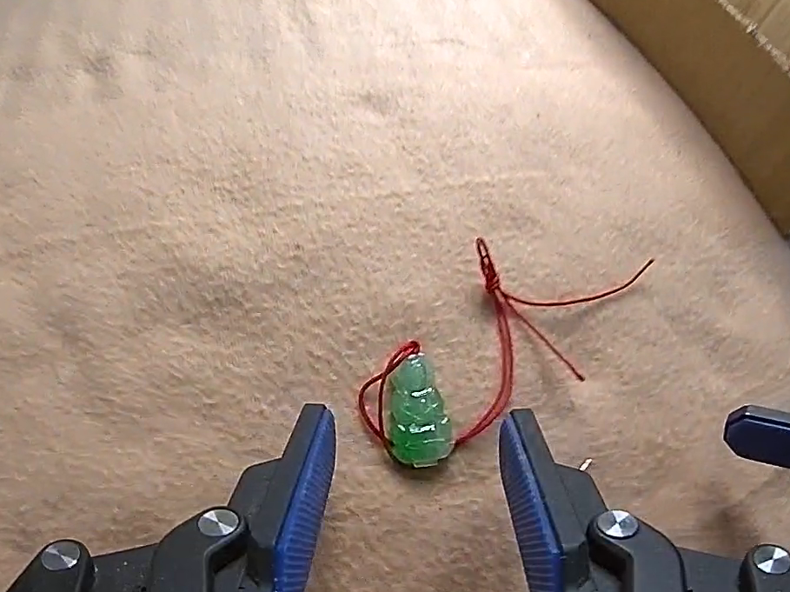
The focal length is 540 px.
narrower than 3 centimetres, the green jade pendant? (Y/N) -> Y.
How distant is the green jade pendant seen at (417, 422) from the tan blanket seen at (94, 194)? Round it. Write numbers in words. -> Twelve centimetres.
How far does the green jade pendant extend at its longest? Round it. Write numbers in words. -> Three centimetres.
